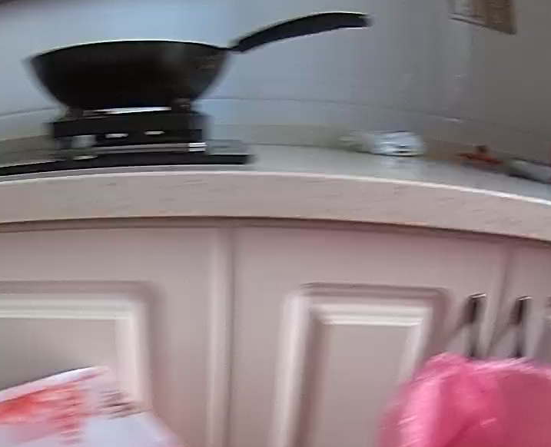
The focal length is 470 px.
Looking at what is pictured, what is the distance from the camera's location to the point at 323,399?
0.473m

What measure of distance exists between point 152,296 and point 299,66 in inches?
26.31

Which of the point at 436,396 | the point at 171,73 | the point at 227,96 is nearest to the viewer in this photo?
the point at 436,396

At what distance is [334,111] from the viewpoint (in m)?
0.970

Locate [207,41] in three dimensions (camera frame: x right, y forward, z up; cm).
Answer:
(-11.7, 91.6, 37.7)

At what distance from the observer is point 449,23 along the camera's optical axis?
0.952 m

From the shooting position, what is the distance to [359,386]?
18.61 inches

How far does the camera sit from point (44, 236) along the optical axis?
407mm

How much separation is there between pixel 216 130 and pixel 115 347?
0.603 meters

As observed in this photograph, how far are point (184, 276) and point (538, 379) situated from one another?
1.100 ft

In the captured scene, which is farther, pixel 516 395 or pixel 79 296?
pixel 79 296

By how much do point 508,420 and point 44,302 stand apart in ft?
1.490

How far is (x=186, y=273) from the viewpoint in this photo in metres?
0.432

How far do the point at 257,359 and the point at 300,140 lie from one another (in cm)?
60.5

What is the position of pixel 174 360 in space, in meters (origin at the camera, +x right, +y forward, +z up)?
(-0.099, 0.451, -0.136)

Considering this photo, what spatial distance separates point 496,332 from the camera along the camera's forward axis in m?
0.476

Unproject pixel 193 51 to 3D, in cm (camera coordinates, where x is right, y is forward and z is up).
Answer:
(-9.3, 58.3, 22.5)

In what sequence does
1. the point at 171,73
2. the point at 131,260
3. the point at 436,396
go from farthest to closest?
1. the point at 171,73
2. the point at 131,260
3. the point at 436,396

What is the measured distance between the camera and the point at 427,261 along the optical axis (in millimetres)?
448

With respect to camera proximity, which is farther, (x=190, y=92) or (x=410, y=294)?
(x=190, y=92)

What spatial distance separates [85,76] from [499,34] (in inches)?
35.85

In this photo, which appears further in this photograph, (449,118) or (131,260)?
(449,118)

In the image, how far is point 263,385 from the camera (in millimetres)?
465
